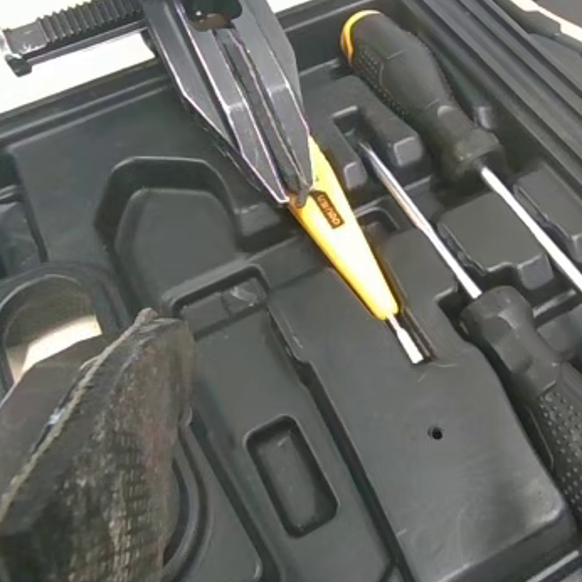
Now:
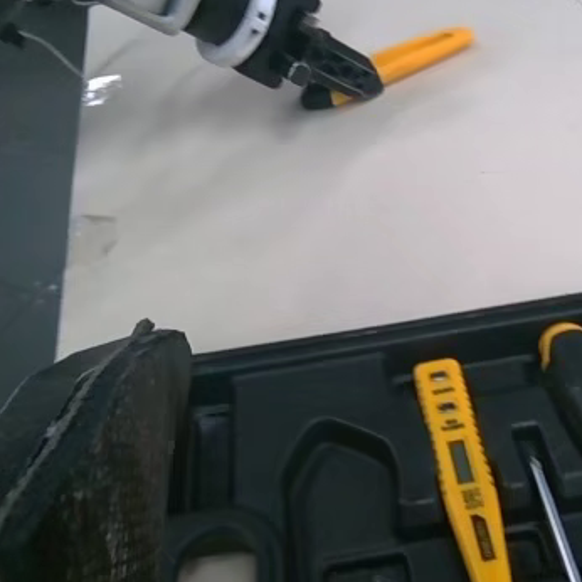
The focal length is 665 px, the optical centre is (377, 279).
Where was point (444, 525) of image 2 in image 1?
[287, 223]
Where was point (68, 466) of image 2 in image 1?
on the gripper
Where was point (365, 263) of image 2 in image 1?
hidden
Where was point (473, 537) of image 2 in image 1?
[317, 218]
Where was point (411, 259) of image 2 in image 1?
hidden
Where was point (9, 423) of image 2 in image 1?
on the gripper
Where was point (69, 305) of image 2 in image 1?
out of view
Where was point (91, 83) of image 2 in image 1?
out of view
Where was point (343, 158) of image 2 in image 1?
out of view
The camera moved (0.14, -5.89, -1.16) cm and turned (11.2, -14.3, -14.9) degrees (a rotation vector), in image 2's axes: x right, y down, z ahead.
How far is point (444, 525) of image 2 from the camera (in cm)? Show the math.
In image 1: (287, 223)
Lens distortion: small
With the camera's turn undone = (287, 223) rotated by (-11.2, 14.3, 14.9) degrees = (453, 353)
Disparity in y = 353 - 525 = -172 px
Pixels from centre = 353 - 279 = 74 px
Depth = (focal length * move down - pixels from centre * move ahead) / disparity = (665 * (-5.89) - 74 * (-1.16)) / (-172) = (-3916.85 - (-85.84)) / (-172) = -3831.01 / (-172) = 22.3 cm
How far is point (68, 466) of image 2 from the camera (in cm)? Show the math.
In image 1: it moves with the camera, so can't triangulate
Estimated depth ≈ 6.0 cm
